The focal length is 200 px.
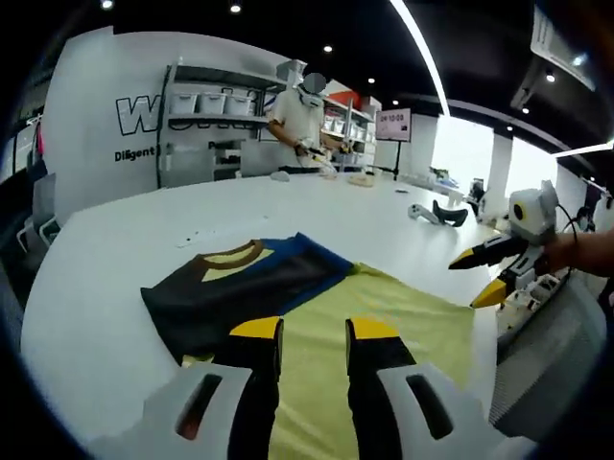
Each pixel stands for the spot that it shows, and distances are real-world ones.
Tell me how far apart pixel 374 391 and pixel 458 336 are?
26.5 cm

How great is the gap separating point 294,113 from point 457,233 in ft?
4.282

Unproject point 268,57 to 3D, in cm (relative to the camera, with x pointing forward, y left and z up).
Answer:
(227.8, 68.5, 268.1)

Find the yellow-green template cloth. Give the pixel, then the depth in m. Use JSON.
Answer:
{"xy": [413, 326], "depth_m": 0.232}

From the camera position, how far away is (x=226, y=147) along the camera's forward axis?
2.462 m

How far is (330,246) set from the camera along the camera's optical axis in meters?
0.433

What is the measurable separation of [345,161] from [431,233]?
3460 millimetres

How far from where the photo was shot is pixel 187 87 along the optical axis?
1684 millimetres

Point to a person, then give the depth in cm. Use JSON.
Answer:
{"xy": [305, 115], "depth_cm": 134.2}

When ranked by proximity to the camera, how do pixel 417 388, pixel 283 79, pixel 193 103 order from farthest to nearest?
pixel 283 79 → pixel 193 103 → pixel 417 388

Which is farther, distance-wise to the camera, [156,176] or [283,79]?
[283,79]

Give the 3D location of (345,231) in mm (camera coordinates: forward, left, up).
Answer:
(517, -86, -4)

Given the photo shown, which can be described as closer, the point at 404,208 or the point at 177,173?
the point at 404,208

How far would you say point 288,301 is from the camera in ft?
0.853

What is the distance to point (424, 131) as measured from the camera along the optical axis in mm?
4709

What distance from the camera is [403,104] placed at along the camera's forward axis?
459.8cm

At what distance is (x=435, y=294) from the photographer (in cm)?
29.7

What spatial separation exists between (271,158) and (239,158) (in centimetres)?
38.8

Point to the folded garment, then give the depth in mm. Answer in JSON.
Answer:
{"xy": [240, 283], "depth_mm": 272}

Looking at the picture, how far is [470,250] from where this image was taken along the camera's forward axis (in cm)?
24.1
